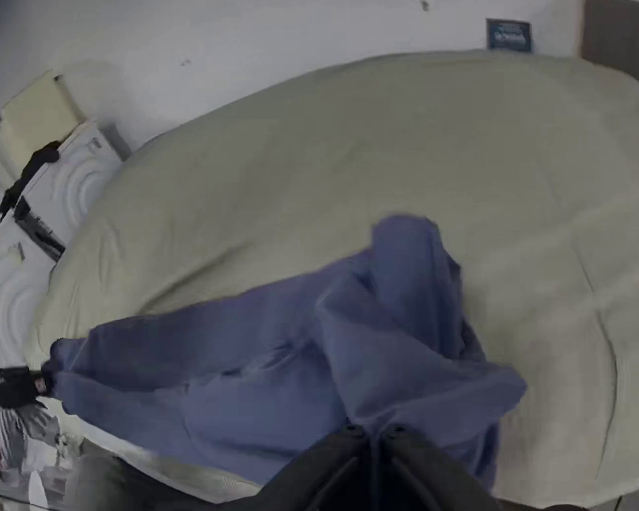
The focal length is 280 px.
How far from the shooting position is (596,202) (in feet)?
0.657

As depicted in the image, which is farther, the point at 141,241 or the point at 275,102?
the point at 275,102

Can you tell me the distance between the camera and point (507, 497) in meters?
0.100

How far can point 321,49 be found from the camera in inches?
35.69

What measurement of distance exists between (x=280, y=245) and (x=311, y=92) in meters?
0.577

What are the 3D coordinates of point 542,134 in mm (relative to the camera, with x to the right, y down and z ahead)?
(308, -194, 294)

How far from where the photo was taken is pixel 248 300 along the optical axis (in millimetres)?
274

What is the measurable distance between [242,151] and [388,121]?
29.5 centimetres

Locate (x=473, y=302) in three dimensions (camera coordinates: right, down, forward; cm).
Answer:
(12.2, 3.6, 19.5)

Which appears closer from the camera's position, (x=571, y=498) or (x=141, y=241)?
(x=571, y=498)

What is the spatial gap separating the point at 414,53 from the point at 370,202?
86.4 centimetres

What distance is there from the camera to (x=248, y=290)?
28.4 cm

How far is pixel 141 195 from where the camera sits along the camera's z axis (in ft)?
2.165

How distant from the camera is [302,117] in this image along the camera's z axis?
0.564 m

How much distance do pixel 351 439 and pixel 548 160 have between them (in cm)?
38.0

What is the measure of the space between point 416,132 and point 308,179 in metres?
0.175

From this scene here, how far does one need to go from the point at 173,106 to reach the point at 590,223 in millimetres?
1570

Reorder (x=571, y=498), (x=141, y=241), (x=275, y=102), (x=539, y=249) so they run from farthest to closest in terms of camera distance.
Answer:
(x=275, y=102)
(x=141, y=241)
(x=539, y=249)
(x=571, y=498)

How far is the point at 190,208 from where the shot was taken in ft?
1.535

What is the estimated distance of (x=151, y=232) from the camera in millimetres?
482

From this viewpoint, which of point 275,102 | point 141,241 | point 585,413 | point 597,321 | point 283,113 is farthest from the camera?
point 275,102

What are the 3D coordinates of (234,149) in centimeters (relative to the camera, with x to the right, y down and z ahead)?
(-19.2, -23.1, 57.6)

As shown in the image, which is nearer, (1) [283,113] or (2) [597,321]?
(2) [597,321]
